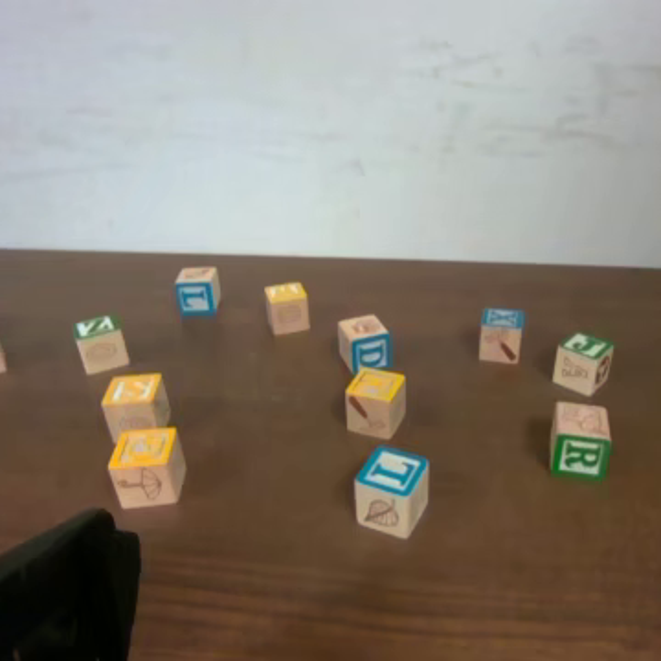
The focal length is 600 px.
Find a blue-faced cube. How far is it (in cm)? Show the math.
Position in the image: (195, 285)
Endpoints: (197, 267), (197, 314)
Size in pixels = 314 − 267 = 47 px
True size ≈ 4.2 cm
Depth = focal length × true size / size in pixels = 600 × 4.2 / 47 = 53.6 cm
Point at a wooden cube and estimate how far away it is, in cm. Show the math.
Position in the image: (147, 467)
Endpoints: (143, 431), (150, 506)
Size in pixels = √((150 − 143)² + (506 − 431)²) = 75 px
True size ≈ 4.1 cm
Depth = focal length × true size / size in pixels = 600 × 4.1 / 75 = 32.8 cm
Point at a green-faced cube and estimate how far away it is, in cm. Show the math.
Position in the image: (584, 351)
Endpoints: (556, 356), (609, 371)
Size in pixels = √((609 − 556)² + (371 − 356)²) = 55 px
True size ≈ 3.9 cm
Depth = focal length × true size / size in pixels = 600 × 3.9 / 55 = 42.5 cm
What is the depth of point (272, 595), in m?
0.281
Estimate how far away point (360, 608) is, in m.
0.275
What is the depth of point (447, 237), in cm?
62.9
